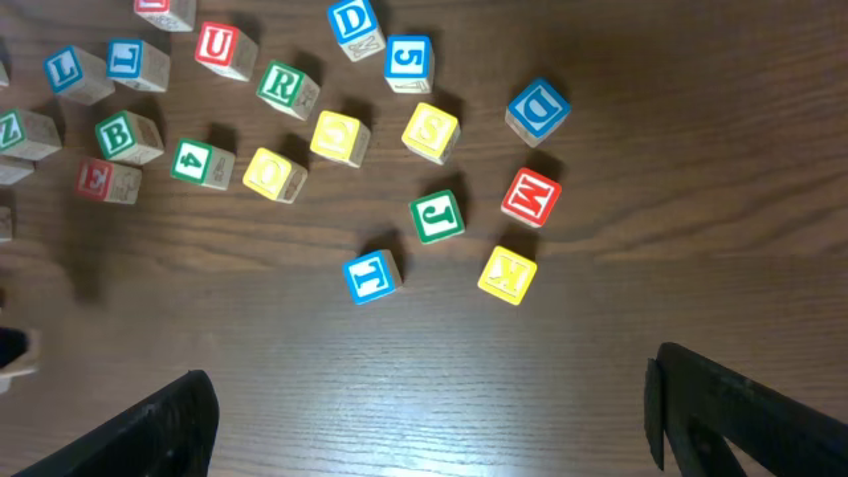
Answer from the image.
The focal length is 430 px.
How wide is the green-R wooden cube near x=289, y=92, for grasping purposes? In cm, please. ~4.0 cm
